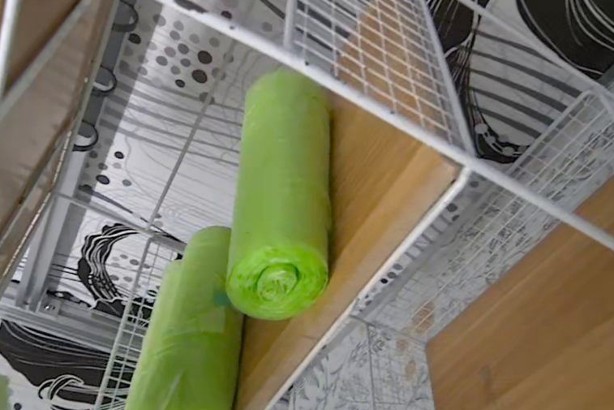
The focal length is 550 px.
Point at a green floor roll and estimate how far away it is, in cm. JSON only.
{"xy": [280, 256], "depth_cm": 23.7}
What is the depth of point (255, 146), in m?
0.288
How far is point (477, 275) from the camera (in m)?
0.551
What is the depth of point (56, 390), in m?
0.758
